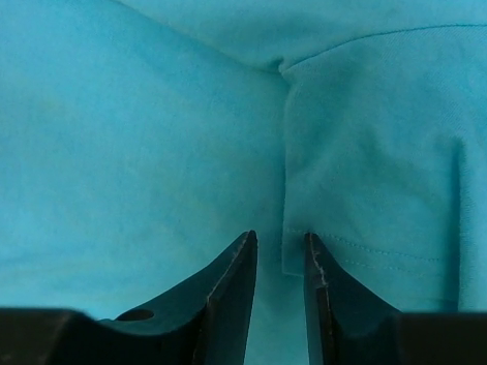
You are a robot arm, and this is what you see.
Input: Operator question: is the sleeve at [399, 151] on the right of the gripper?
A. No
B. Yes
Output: B
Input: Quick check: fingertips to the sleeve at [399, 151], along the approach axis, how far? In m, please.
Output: 0.008 metres
